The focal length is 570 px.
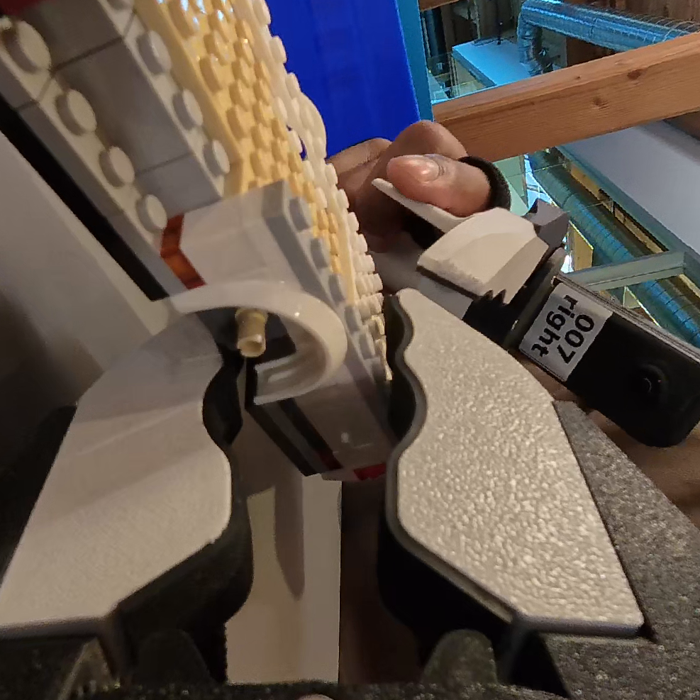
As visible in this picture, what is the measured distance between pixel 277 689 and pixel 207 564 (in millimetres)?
20

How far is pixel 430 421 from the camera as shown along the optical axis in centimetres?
9.1

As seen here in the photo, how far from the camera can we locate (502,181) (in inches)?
8.35

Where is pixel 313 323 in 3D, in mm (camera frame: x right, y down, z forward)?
(-6, -4, 90)

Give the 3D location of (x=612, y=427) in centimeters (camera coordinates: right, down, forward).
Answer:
(17.1, 5.1, 38.7)

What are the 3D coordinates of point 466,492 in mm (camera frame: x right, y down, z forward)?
(15, 19, 79)

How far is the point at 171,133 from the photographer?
7.1 centimetres

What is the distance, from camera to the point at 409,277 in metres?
0.242

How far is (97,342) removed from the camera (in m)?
0.143

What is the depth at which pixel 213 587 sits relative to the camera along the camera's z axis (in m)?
0.071

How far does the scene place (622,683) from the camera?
0.193 ft

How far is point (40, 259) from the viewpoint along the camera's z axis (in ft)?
0.414

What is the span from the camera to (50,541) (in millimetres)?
69
